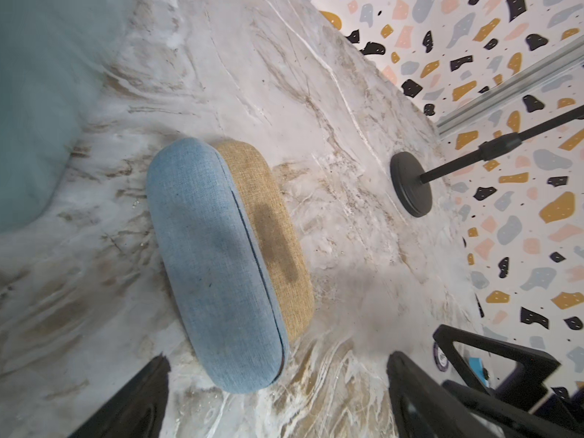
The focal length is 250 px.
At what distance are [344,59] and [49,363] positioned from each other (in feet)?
1.658

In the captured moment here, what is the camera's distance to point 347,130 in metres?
0.379

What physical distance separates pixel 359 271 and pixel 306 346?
0.383ft

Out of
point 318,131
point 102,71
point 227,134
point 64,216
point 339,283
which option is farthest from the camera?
point 318,131

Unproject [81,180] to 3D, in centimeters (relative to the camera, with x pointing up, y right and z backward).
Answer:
(2.3, -13.6, -15.0)

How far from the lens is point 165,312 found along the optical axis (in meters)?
0.160

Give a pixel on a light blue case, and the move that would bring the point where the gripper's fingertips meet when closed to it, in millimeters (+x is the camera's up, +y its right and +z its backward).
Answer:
(219, 264), offset (28, -38, -52)

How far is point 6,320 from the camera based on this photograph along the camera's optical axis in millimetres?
113

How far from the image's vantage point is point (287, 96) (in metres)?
0.310

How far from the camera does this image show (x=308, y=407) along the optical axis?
0.209 m

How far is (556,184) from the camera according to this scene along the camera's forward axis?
0.530 m

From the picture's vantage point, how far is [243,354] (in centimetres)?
14.5

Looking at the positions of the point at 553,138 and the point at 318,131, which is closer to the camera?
the point at 318,131

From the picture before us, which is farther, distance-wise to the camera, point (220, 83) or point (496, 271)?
point (496, 271)

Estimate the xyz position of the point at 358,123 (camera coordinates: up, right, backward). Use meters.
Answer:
(0.142, 0.104, -0.406)

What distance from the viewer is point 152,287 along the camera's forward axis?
15.9cm

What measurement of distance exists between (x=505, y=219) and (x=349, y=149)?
0.449m
